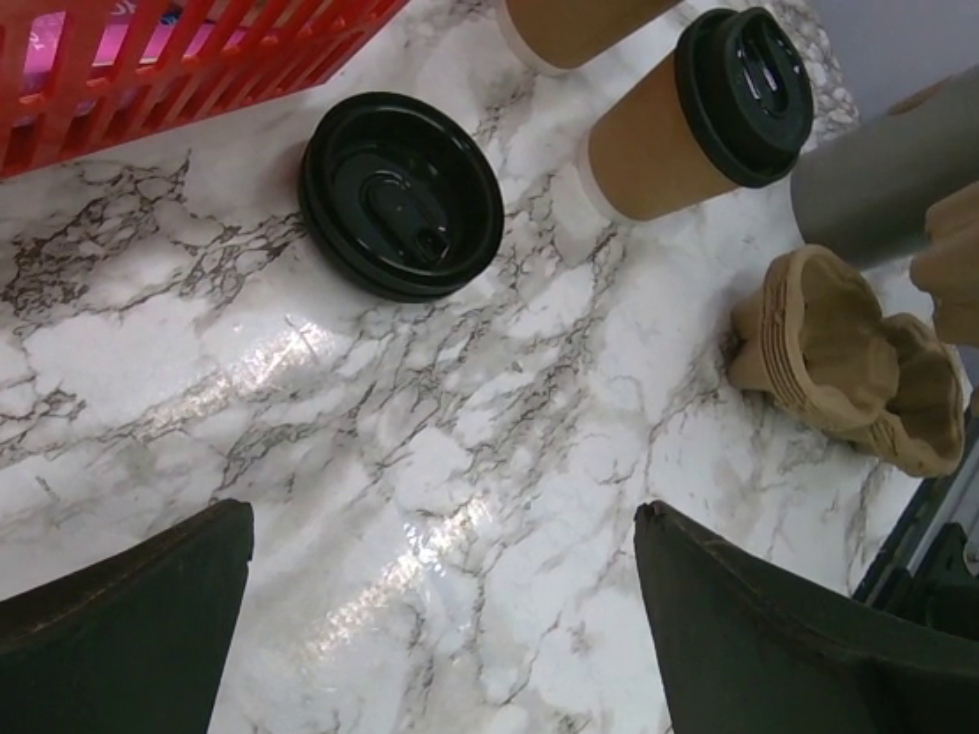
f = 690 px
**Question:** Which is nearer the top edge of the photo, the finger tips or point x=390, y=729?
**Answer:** The finger tips are closer to the top edge than point x=390, y=729.

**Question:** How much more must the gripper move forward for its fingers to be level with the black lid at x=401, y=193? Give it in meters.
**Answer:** Looks like 0.199 m.

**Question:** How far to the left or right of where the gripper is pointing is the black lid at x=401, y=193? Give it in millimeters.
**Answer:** Just about 24 mm to the left.

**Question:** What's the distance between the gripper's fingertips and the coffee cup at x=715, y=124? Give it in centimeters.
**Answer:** The gap is 26.5 cm.

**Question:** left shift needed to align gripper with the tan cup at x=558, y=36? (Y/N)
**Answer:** N

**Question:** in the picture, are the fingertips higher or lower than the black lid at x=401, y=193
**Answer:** In the picture, the fingertips appear lower than the black lid at x=401, y=193.

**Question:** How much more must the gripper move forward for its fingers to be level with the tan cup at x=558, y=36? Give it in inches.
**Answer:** Estimated 12.3 in.

